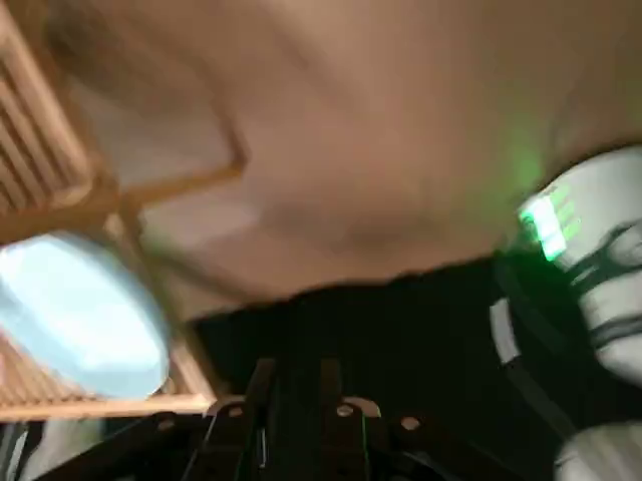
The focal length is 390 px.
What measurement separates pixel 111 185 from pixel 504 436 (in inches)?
25.39

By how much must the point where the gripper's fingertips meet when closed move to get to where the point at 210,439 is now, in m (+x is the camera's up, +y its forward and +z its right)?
(0.006, -0.061, -0.019)

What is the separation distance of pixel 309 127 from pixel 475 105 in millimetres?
169

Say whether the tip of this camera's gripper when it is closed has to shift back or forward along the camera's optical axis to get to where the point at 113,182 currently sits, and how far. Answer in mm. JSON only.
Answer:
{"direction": "forward", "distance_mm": 128}

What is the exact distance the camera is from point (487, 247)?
68.7cm

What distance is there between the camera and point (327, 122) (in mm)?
403

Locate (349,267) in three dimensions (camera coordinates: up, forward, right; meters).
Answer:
(-0.048, 0.756, 0.053)

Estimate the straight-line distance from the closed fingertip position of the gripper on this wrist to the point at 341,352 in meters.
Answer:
0.663

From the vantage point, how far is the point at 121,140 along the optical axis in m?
0.419

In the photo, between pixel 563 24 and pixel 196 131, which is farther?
pixel 196 131

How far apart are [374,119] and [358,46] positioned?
0.291 feet

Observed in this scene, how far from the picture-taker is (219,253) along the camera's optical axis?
2.247 feet

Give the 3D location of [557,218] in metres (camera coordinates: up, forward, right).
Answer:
(0.029, 0.487, 0.297)

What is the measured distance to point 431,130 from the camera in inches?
16.43

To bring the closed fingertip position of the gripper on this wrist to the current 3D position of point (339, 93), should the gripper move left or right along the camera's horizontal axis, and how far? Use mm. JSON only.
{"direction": "right", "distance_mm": 25}

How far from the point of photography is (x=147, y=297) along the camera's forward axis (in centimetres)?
30.2

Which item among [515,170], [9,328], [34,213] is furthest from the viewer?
[515,170]

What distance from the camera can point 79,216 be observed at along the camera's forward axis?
253 mm

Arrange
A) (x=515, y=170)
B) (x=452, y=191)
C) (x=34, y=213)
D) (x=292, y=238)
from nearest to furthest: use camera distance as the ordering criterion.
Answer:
(x=34, y=213) < (x=515, y=170) < (x=452, y=191) < (x=292, y=238)

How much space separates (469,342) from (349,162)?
1.381 ft

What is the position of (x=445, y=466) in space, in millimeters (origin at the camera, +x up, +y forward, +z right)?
(-51, 87, 28)

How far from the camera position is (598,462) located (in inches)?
14.56

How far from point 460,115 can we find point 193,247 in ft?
1.538

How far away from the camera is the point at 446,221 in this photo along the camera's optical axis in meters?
0.601

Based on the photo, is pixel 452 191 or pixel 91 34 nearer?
pixel 91 34

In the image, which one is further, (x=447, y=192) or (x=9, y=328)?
(x=447, y=192)

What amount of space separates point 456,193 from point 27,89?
0.470m
